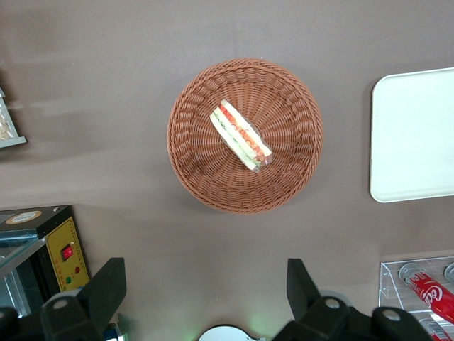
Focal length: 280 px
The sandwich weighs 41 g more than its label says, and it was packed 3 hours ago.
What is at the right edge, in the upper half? A white tray
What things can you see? I can see a wrapped sandwich in a round woven basket, a white tray, a black and yellow machine, red bottles in a clear container, and dark gripper fingers.
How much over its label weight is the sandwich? The sandwich is 41 g over its label weight.
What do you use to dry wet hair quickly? A hair dryer
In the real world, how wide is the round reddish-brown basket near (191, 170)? 29.2 centimetres
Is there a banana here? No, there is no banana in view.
